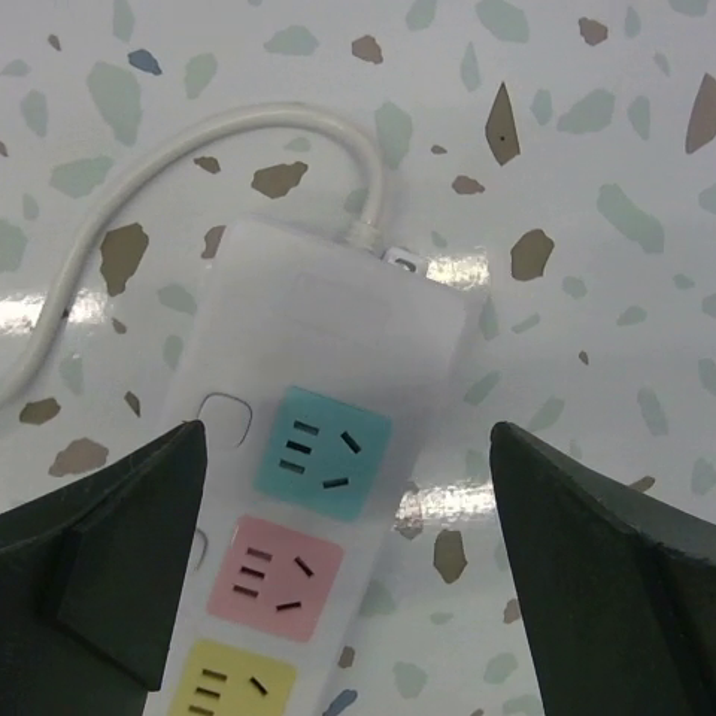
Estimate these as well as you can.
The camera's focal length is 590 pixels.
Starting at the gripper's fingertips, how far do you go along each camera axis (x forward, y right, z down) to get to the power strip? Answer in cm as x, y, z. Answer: (2.5, -0.9, -1.6)
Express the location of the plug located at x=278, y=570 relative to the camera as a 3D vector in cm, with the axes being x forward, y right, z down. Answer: (17.9, -2.3, 6.2)
